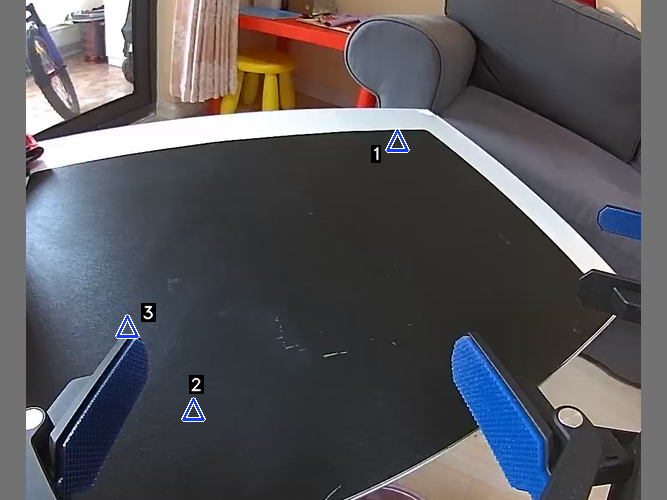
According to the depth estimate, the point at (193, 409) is 21.8 centimeters from the camera.
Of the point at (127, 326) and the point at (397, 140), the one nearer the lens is the point at (127, 326).
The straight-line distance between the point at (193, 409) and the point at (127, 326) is 8.8 centimeters.
